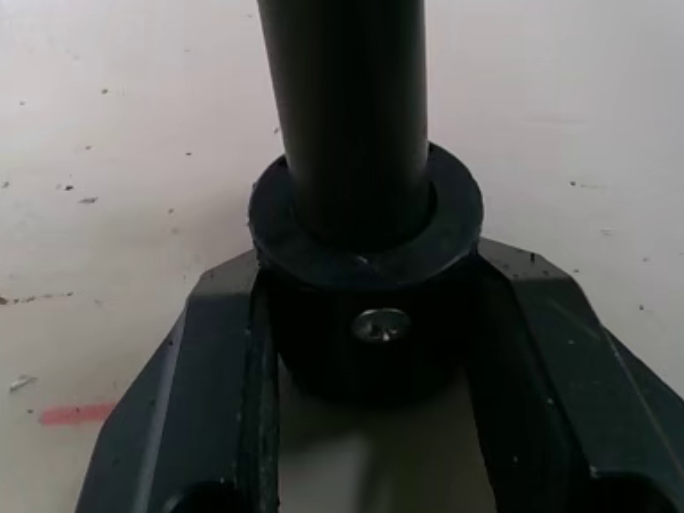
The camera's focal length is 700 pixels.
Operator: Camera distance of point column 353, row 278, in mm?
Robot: 78 mm, roughly.
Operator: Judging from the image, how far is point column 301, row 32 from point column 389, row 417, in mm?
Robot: Estimated: 55 mm.
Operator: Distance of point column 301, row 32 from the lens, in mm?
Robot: Roughly 64 mm from the viewpoint.
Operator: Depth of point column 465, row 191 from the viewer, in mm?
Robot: Roughly 85 mm from the viewpoint.
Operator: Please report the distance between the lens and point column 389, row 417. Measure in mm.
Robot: It's 98 mm away.
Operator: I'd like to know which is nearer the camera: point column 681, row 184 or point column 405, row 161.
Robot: Point column 405, row 161 is closer.
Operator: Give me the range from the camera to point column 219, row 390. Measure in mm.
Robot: Depth: 66 mm.
